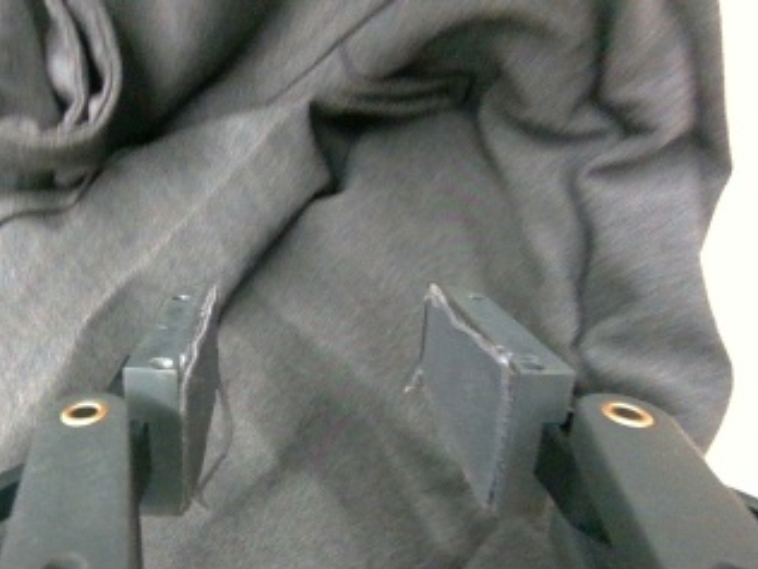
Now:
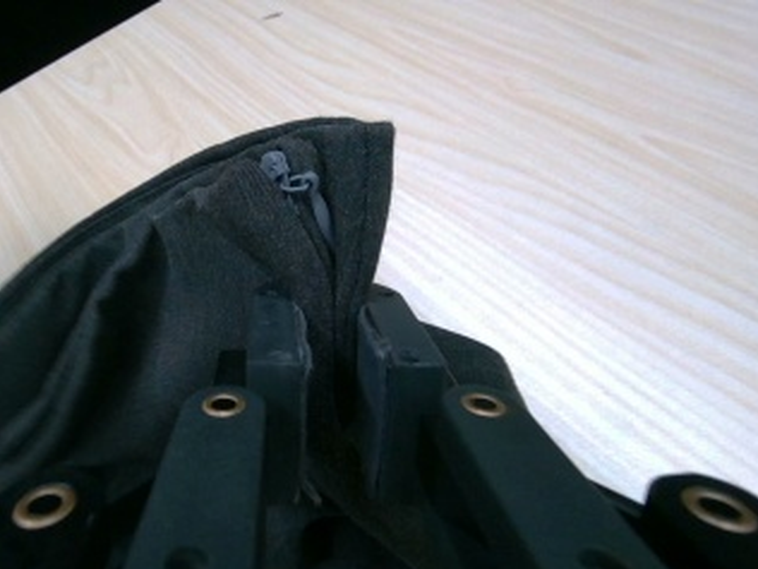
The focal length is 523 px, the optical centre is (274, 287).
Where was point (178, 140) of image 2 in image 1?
out of view
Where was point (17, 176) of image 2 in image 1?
out of view
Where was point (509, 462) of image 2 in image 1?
on the gripper
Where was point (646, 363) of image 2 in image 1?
out of view
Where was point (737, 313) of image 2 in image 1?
out of view
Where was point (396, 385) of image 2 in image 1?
on the gripper
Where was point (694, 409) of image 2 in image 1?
out of view
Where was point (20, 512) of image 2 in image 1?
on the gripper
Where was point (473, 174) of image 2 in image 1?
out of view
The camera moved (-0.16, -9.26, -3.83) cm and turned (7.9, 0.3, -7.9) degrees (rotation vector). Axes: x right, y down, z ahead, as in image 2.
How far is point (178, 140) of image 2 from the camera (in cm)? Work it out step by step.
Match in image 1: out of view, so can't triangulate
Depth ≈ 34.5 cm
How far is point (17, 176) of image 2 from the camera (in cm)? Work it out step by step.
Match in image 1: out of view, so can't triangulate
Depth ≈ 35.9 cm
